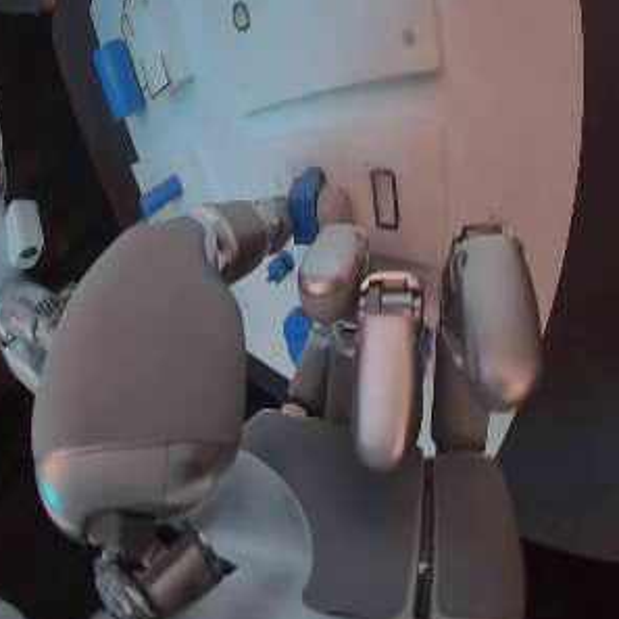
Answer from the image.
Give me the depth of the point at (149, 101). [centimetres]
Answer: around 19.5 centimetres
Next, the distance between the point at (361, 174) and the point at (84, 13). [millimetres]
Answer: around 378 millimetres
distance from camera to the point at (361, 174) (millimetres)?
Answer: around 122 millimetres
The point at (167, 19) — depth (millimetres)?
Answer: around 123 millimetres
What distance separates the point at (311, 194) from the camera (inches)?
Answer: around 4.9 inches
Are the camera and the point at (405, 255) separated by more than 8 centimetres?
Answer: yes
